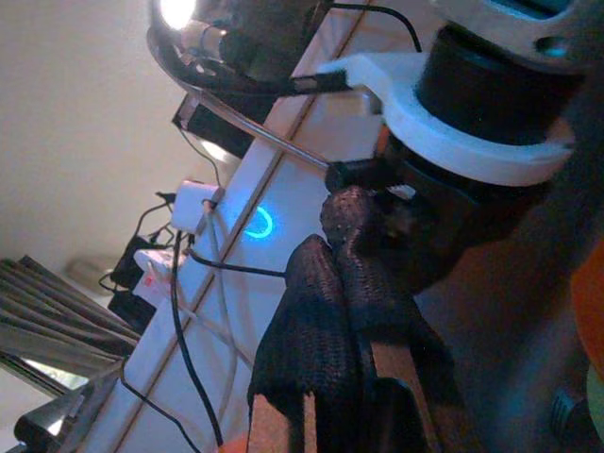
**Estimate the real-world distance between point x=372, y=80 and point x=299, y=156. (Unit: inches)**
13.4 inches.

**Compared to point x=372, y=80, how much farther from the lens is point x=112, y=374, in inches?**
13.1 inches.

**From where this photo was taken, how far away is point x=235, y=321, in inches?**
20.4 inches.

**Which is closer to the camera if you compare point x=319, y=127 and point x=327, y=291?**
Point x=327, y=291.

